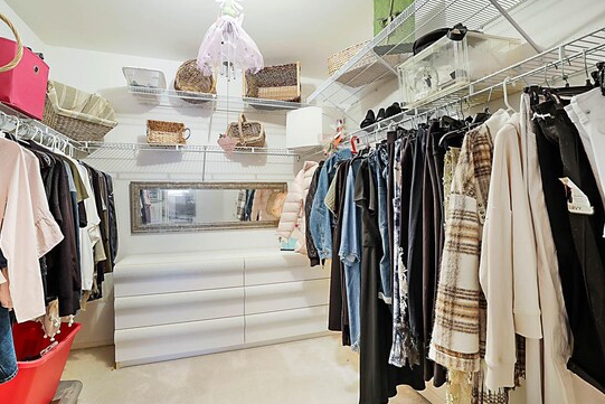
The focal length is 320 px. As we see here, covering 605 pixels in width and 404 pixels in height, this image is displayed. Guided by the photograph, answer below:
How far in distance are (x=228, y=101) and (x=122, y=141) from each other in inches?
39.0

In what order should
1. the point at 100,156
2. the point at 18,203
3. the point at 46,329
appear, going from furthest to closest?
the point at 100,156, the point at 46,329, the point at 18,203

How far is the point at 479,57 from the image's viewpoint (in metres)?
1.32

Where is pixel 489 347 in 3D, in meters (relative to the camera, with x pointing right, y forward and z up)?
(0.51, 0.88, -0.40)

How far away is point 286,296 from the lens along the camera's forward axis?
8.89 feet

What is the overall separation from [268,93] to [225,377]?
7.60 ft

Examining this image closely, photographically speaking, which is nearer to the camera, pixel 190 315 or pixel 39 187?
pixel 39 187

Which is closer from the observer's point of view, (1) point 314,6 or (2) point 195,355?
(1) point 314,6

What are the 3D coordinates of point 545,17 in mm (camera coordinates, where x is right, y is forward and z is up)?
(1030, 1341, 783)

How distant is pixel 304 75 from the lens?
327 cm

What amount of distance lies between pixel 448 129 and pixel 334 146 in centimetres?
116

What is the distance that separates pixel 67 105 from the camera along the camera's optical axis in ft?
6.95

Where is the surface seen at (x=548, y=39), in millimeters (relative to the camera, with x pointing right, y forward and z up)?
(1033, 1328, 681)

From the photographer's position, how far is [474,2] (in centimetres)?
152

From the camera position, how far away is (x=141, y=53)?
108 inches

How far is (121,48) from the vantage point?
2645 millimetres

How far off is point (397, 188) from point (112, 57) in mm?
2746

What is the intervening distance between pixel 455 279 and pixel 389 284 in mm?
448

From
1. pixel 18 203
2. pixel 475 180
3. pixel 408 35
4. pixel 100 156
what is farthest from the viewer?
pixel 100 156

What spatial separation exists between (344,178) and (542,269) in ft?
3.32

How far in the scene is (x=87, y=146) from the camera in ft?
8.58

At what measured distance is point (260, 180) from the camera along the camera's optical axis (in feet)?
10.4

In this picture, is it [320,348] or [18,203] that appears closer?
[18,203]
